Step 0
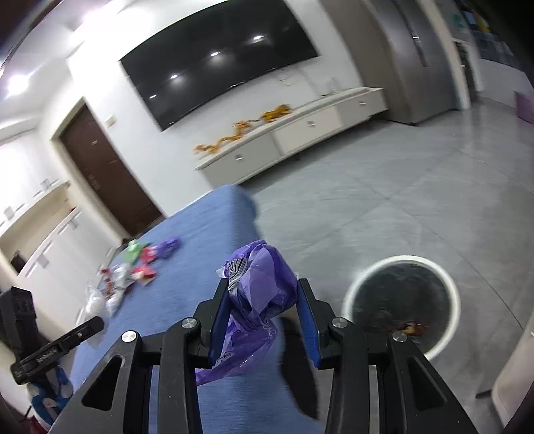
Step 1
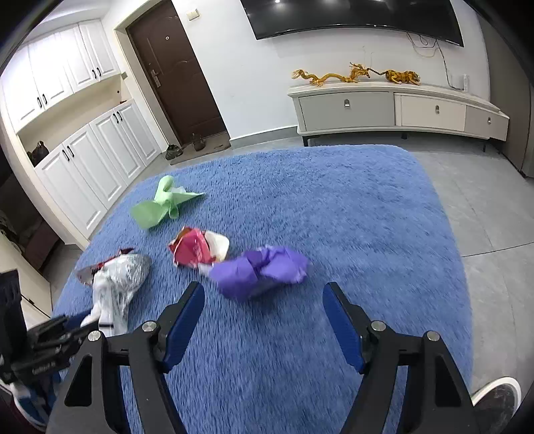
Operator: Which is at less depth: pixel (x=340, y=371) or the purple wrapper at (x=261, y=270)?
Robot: Pixel (x=340, y=371)
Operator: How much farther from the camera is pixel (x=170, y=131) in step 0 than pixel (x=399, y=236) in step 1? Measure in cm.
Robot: 134.6 cm
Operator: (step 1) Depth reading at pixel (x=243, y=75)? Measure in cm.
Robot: Roughly 114.5 cm
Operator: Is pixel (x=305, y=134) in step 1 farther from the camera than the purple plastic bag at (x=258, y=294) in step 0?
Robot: Yes
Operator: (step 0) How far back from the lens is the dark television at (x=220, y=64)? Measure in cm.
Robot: Roughly 121.6 cm
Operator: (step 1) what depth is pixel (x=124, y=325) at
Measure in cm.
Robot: Roughly 15.6 cm
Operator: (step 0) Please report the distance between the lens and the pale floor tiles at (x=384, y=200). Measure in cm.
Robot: Roughly 90.2 cm
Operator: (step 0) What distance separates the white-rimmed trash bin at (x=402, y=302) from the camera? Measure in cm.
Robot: Roughly 42.2 cm
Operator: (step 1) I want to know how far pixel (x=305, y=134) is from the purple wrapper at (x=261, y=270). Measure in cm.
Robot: Roughly 123.8 cm
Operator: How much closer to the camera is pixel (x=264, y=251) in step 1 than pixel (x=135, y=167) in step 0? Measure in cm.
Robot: 143.0 cm
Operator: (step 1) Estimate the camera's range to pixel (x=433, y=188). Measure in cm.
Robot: Roughly 16.1 cm
